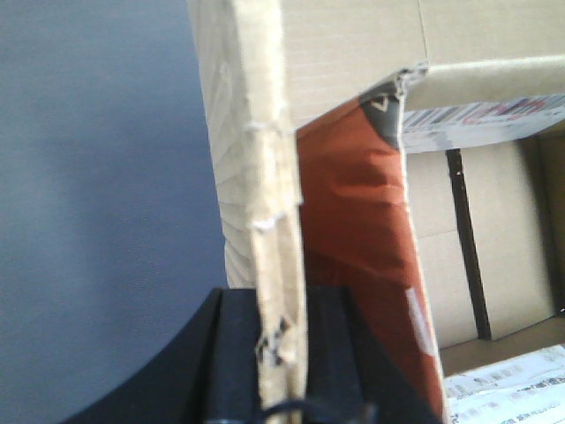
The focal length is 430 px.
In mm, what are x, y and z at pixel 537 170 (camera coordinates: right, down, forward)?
(186, -15, 308)

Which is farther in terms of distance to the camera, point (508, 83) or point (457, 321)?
point (457, 321)

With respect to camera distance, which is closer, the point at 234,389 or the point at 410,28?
the point at 234,389

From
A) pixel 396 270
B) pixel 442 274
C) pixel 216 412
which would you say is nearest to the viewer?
pixel 216 412

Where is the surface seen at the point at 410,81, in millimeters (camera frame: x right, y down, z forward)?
(39, -31, 123)

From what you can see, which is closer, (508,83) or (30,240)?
(508,83)

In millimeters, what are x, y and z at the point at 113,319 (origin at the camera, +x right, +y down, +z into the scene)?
(-158, 126, 435)

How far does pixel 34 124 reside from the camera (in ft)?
1.603

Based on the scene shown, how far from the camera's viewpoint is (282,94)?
8.2 cm

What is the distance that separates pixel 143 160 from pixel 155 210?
0.207 feet

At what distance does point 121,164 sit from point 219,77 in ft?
1.336

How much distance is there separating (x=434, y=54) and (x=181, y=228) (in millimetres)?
307

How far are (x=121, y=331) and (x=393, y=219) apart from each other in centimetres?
38.7

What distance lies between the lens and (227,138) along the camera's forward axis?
0.117 m

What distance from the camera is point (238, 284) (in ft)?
0.480

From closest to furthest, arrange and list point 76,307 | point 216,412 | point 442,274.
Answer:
point 216,412 < point 442,274 < point 76,307

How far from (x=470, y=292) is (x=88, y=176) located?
39.2 cm

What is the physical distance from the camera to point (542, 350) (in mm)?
264

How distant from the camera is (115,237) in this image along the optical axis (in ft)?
1.510

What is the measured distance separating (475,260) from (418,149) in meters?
0.092

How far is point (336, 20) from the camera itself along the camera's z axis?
0.941 ft

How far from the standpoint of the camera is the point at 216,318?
0.310 ft

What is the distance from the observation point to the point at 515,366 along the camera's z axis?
0.817 feet
